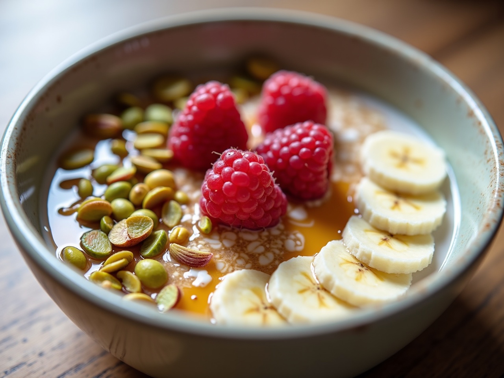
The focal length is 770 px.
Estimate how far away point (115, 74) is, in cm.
29.2
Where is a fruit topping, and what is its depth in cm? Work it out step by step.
Pixel: (206, 126)
Endpoints: (184, 165), (228, 88)
Span in pixels = sqrt((228 - 184)^2 + (165 - 88)^2) = 89 px
Real span ≈ 3.0 cm
Distance from the camera = focal length * real span / span in pixels = 770 * 3.0 / 89 = 26.0 cm
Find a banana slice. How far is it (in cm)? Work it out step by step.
Pixel: (356, 277)
Endpoints: (314, 260), (401, 295)
Span in pixels = sqrt((401 - 314)^2 + (295 - 260)^2) = 94 px
Real span ≈ 2.8 cm
Distance from the camera = focal length * real span / span in pixels = 770 * 2.8 / 94 = 22.9 cm
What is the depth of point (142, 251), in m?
0.238
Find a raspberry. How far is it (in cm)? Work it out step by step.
Pixel: (242, 192)
Endpoints: (208, 170), (279, 217)
Span in pixels = sqrt((279 - 208)^2 + (217 - 170)^2) = 85 px
Real span ≈ 2.6 cm
Distance from the camera = focal length * real span / span in pixels = 770 * 2.6 / 85 = 23.6 cm
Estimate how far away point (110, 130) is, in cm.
27.9
